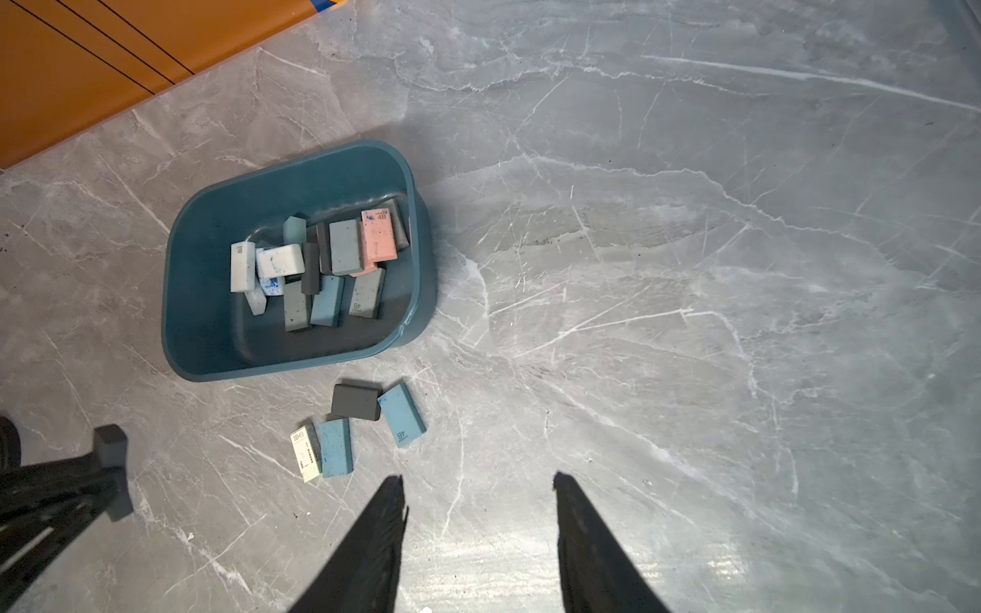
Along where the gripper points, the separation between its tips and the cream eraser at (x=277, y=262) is 23.3 cm.
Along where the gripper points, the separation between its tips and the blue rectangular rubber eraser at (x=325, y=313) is 21.9 cm.
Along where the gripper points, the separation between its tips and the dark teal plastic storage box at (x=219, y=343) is 21.7 cm.
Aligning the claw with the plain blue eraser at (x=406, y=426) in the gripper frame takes 6.3 cm to the left and 13.1 cm down.
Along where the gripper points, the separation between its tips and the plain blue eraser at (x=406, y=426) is 15.2 cm.
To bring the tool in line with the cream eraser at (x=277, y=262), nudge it left.
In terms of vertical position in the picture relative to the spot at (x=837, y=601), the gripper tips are further up.
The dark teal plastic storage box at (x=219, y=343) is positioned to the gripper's left.
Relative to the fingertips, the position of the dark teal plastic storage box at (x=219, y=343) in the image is higher.
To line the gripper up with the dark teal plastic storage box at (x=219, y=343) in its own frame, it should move 25.5 cm to the left and 9.8 cm down.
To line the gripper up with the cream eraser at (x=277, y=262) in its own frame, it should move 18.8 cm to the left and 2.5 cm down.
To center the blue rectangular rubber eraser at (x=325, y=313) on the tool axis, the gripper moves 14.7 cm to the left and 6.8 cm down.
